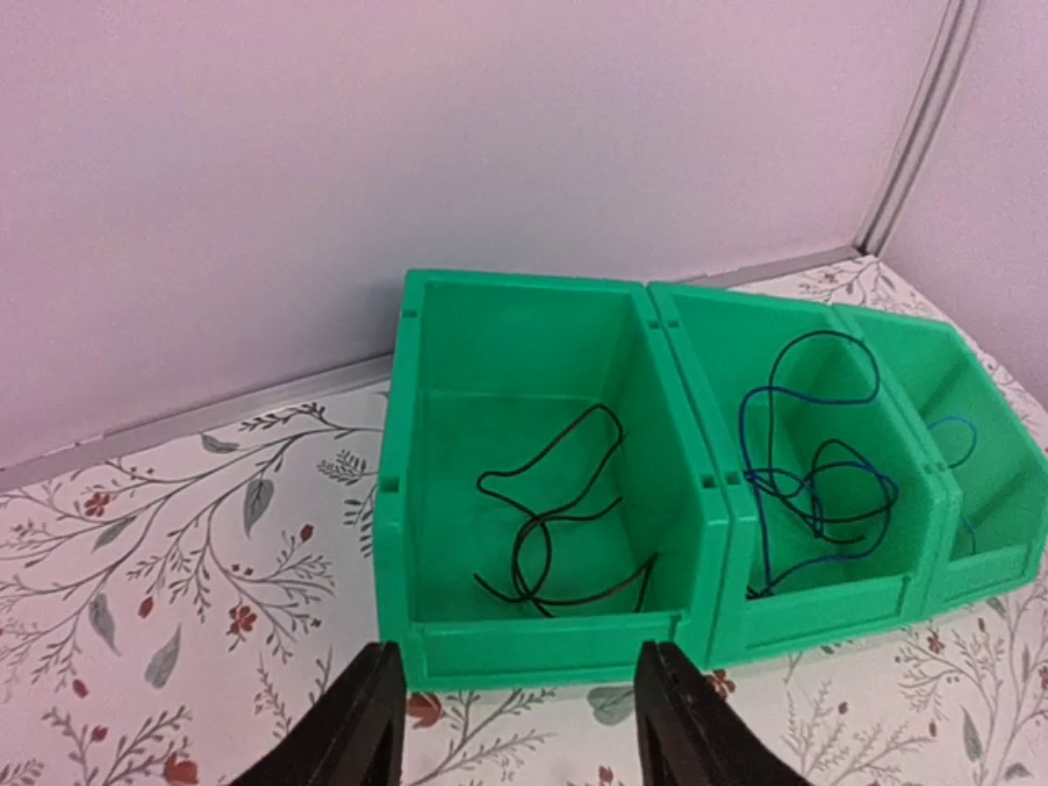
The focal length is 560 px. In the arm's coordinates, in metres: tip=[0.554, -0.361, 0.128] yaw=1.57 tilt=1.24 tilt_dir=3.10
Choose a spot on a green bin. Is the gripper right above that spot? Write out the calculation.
Green bin: pixel (503, 356)
Spot straight below the gripper: (476, 755)
Error right in the picture: about 0.003 m
Error up in the picture: about 0.191 m
Picture right, in the arm's axes = (cos(yaw), sin(yaw)) = (cos(1.57), sin(1.57)) = (0.001, 1.000)
Picture up, in the arm's axes = (-sin(yaw), cos(yaw)) = (-1.000, 0.001)
Move = error right * picture right + error up * picture up = 0.003 * (0.001, 1.000) + 0.191 * (-1.000, 0.001) = (-0.191, 0.003) m
Target = tip + move = (0.554, -0.361) + (-0.191, 0.003) = (0.363, -0.358) m
Length of the move = sqrt((-0.191)^2 + 0.003^2) = 0.191 m
Lined up (within 0.02 m)? 0.191 >= 0.02, so no
